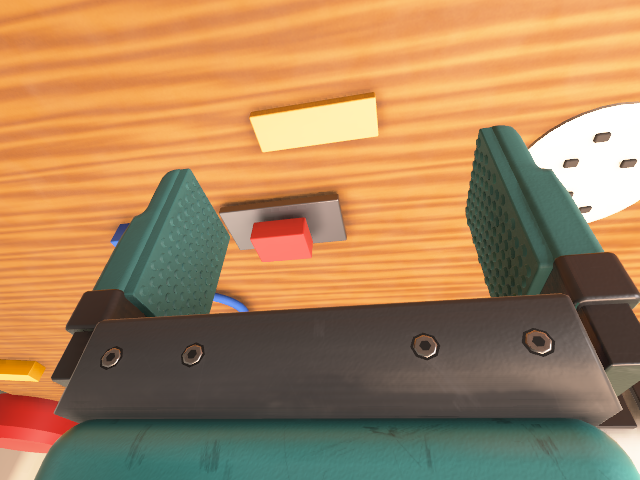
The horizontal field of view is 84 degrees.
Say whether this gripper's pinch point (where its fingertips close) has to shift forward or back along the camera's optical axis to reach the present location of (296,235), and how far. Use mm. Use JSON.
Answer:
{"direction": "forward", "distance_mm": 307}

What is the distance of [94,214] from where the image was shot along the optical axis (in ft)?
1.66

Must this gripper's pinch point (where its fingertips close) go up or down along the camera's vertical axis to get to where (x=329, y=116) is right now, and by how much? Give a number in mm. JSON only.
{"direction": "up", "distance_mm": 108}

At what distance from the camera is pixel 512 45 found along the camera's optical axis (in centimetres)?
31.4

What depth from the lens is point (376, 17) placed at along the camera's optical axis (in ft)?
0.99

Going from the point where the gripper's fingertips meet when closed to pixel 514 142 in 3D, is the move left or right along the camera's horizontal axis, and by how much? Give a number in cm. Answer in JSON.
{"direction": "right", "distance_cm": 4.9}

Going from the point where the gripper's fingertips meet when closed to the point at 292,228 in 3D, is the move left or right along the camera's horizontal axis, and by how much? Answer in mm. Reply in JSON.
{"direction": "left", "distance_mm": 39}

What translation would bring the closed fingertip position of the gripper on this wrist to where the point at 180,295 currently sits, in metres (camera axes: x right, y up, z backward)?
(-0.049, -0.035, 0.019)

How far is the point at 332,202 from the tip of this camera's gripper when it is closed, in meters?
0.32

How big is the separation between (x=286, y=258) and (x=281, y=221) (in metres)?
0.05

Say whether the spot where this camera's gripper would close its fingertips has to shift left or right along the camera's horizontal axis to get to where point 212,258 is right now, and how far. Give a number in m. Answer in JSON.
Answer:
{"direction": "left", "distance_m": 0.046}

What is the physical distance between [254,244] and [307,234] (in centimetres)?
6.9

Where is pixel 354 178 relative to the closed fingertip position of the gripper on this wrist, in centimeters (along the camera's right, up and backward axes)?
(3.7, 5.8, -30.6)

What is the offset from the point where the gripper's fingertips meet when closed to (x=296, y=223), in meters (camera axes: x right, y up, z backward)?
(-0.035, 0.003, -0.318)

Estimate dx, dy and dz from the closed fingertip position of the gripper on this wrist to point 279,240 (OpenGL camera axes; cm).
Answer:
(-5.6, -1.8, -31.5)

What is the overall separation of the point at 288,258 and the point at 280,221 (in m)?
0.05

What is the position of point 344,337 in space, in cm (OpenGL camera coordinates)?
(0.4, -1.8, -6.5)

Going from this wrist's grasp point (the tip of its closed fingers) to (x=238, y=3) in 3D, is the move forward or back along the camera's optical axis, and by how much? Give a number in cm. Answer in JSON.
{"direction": "forward", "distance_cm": 16.8}

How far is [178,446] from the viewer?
0.06m

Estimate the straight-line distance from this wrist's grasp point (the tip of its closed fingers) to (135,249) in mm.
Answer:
67
